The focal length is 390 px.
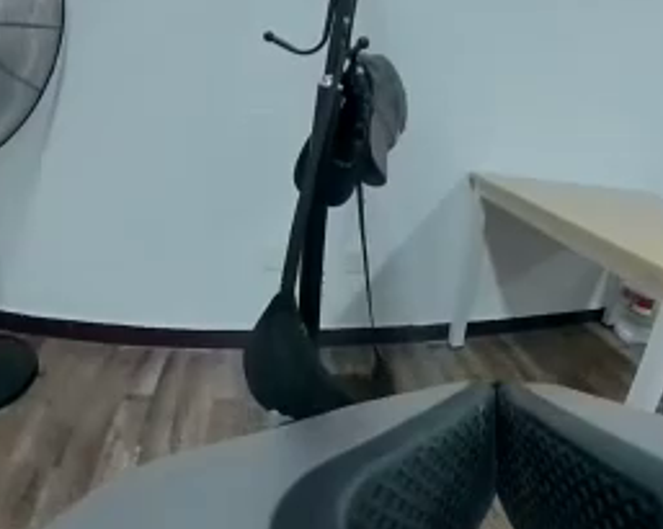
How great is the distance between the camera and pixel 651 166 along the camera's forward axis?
4.834 ft

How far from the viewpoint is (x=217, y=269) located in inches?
58.94

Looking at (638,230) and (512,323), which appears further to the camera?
(512,323)

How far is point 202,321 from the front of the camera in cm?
157.3

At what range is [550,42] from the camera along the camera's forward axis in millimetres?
1213

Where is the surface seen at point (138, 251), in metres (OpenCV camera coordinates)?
(-0.680, -0.029, 1.446)

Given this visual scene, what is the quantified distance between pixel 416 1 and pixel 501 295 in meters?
1.29

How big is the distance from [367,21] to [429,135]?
0.46 m

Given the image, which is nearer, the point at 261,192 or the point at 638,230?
the point at 638,230

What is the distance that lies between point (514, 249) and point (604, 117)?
0.75 meters

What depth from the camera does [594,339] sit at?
1.68 meters

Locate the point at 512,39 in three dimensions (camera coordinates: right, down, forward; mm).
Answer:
(631, -854, 1211)

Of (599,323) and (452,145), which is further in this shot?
(599,323)

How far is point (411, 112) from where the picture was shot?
1.31 metres

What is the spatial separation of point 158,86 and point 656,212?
1.74 m

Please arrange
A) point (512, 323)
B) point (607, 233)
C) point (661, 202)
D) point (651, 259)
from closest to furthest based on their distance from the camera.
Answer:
point (651, 259)
point (607, 233)
point (661, 202)
point (512, 323)

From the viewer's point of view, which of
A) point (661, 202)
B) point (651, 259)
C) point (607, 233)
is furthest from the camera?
point (661, 202)

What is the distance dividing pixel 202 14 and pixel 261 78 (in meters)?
0.28

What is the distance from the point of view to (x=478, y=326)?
67.62 inches

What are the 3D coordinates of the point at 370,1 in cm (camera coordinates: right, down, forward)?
(7.1, -86.6, 114.9)

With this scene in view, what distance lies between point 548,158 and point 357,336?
109.9 cm

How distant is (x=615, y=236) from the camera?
28.91 inches

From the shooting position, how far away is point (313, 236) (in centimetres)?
85.9
